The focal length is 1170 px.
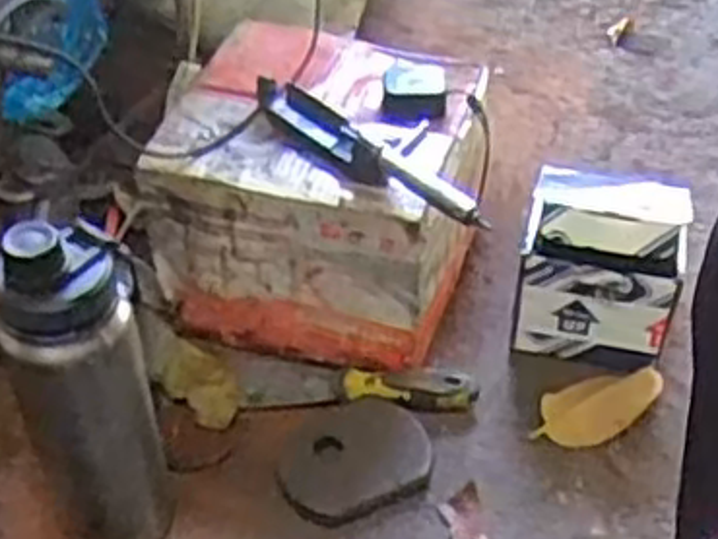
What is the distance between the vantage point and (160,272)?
936 millimetres

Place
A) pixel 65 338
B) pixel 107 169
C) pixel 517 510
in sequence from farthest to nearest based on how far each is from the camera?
pixel 107 169, pixel 517 510, pixel 65 338

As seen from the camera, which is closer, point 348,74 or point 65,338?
point 65,338

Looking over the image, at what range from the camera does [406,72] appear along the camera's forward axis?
936 mm

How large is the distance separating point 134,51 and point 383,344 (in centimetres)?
52.1

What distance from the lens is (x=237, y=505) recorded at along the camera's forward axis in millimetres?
847

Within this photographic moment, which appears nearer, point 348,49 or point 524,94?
point 348,49

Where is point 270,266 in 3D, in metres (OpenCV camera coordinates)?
(-0.065, -0.002, 0.881)

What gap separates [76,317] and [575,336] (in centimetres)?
41.7

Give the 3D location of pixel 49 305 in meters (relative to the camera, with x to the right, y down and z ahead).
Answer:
(-0.171, 0.020, 0.662)

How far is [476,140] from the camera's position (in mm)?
922

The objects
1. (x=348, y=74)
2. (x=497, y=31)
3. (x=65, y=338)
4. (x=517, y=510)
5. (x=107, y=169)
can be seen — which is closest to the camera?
(x=65, y=338)

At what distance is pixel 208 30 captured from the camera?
1255 mm

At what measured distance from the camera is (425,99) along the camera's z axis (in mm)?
906

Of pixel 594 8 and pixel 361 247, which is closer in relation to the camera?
pixel 361 247

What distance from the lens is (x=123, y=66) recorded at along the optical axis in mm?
1263

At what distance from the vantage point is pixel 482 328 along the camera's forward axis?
975 millimetres

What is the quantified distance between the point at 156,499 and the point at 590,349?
36.1 centimetres

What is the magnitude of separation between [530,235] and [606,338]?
10.9cm

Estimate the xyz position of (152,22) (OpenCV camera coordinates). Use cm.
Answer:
(-21.2, -25.5, 123.9)

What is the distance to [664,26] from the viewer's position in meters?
1.314

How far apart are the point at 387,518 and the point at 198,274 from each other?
0.239 meters

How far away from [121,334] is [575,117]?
2.082 ft
